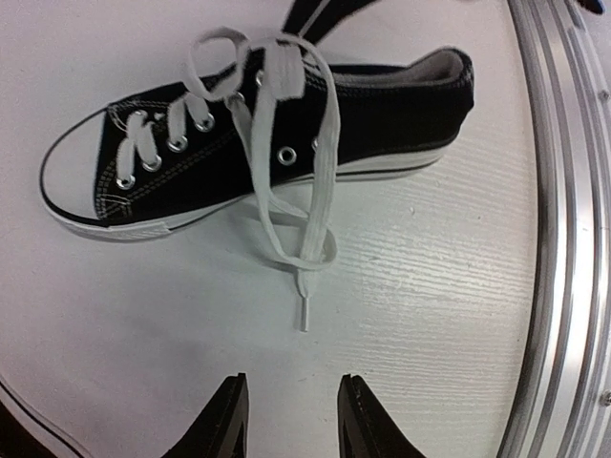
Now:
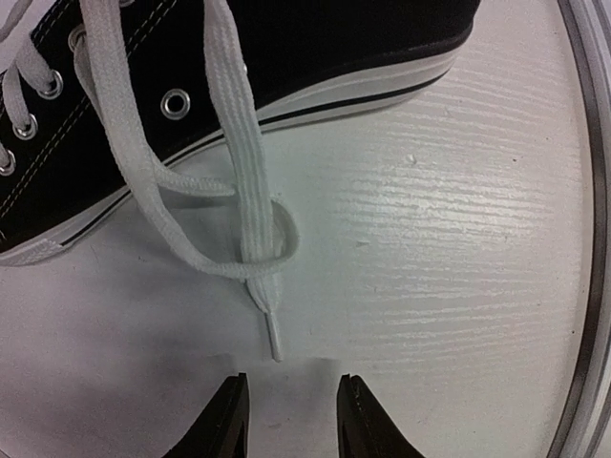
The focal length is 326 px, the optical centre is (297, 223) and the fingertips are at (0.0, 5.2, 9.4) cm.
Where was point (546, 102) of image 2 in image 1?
[507, 181]
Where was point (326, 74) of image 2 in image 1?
[371, 154]
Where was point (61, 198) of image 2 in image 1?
[191, 196]
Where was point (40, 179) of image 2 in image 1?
[176, 180]
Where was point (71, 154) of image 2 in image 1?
[204, 169]
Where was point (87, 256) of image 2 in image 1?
[182, 242]
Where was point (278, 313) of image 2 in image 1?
[312, 299]
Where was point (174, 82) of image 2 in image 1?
[288, 143]
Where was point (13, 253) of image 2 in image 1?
[132, 227]
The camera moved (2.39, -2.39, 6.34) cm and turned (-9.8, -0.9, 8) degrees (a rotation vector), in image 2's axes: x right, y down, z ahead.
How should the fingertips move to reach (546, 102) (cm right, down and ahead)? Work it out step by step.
In image 1: (507, 181)
Lens distortion: too large to triangulate
Depth by eye ≈ 10.7 cm
Right of the camera ≈ 10.9 cm
Down from the camera ≈ -5.3 cm
From the fingertips = (right, down, depth) − fingertips = (10.9, -5.3, 10.7) − (0.0, 5.2, 9.4) = (10.9, -10.5, 1.3) cm
Between the fingers? no
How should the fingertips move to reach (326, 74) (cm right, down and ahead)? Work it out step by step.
In image 1: (371, 154)
Lens distortion: small
With the camera's turn undone = (371, 154) rotated by (9.8, 0.9, -8) degrees = (366, 82)
Shift in x = 366 − 326 = 40 px
Pixels from centre = 366 − 297 = 69 px
Depth = (focal length × move right − pixels from centre × move ahead) ÷ shift = (326 × 2.39 − 69 × 6.34) ÷ 40 = (779.14 − 437.46) ÷ 40 = 341.68 ÷ 40 = 8.5 cm
Right of the camera ≈ 0.8 cm
Down from the camera ≈ -4.2 cm
From the fingertips = (right, down, depth) − fingertips = (0.8, -4.2, 8.5) − (0.0, 5.2, 9.4) = (0.8, -9.4, -0.9) cm
Between the fingers? no
